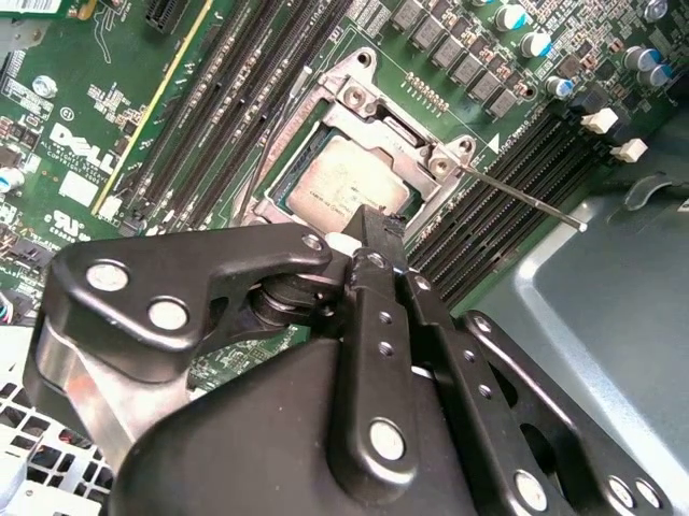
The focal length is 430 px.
1. Tell me if the point at (69, 372) is nearer to the camera than 20 centimetres.
Yes.
2. Measure the straight-line distance from the point at (87, 98) to the point at (496, 405). [cm] A rough figure will do. Digits only.
18
3. how much behind the point at (496, 405) is the point at (332, 109)
[cm] A rough figure will do. Digits only.
8
4. Tell me the distance from the viewpoint to the point at (199, 201). [cm] A rough figure will do. Digits only.
19
